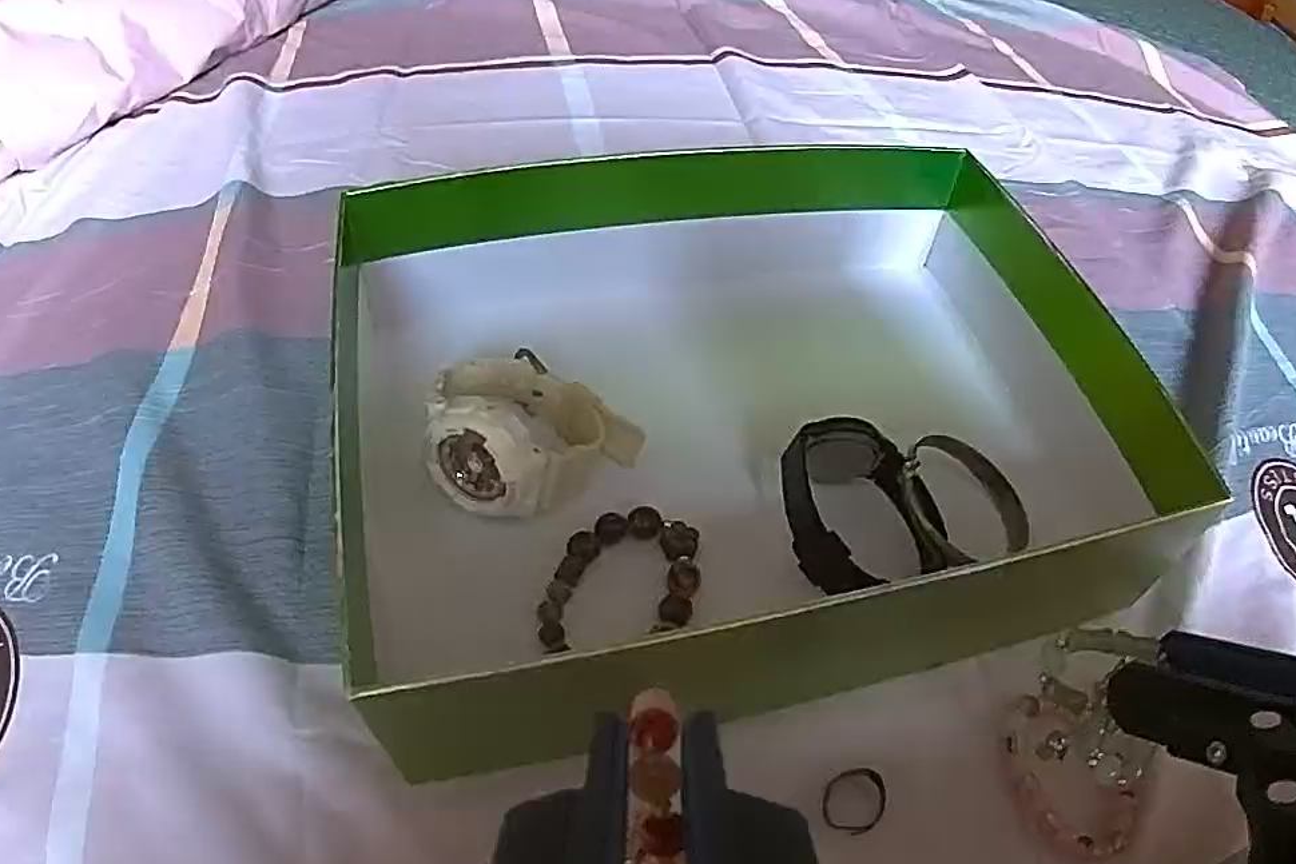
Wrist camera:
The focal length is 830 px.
**Is the white watch too wide for gripper fingers that max out at 0.03 m? Reply YES or NO.**
YES

**The white watch doesn't move. Which direction in the frame, up or down, does the green box near (x=458, y=724) have to travel to reach it?**
up

